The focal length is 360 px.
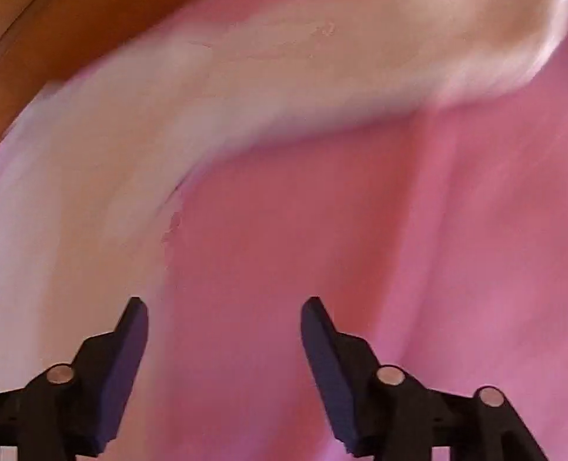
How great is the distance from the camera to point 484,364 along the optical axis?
0.407 ft

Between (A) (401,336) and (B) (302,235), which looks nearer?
(A) (401,336)

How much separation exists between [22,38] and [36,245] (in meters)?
0.303

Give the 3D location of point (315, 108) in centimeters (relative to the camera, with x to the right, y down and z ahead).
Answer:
(2.1, -7.3, 20.9)

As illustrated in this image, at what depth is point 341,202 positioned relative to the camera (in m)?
0.180

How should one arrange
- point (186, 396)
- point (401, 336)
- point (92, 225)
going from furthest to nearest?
point (92, 225) → point (186, 396) → point (401, 336)

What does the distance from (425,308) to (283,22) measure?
0.773ft

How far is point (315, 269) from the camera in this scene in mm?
172

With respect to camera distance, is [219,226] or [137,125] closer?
[219,226]

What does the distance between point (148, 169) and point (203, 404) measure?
169mm

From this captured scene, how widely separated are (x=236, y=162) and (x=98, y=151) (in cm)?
15.0

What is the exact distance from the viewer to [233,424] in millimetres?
156

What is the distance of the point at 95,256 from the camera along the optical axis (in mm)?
233

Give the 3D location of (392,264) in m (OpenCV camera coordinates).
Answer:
(0.049, 0.015, 0.157)

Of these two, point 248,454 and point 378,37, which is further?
point 378,37

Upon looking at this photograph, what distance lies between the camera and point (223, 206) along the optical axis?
210 millimetres

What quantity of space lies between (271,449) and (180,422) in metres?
0.054

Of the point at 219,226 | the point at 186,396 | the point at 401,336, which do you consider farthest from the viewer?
the point at 219,226

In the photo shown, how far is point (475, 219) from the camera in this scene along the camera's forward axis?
146 mm

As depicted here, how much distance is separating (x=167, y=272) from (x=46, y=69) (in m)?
0.403

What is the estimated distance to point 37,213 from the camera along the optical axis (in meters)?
0.289

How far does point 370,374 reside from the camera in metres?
0.083

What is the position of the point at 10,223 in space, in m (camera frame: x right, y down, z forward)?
(-0.293, -0.005, 0.309)
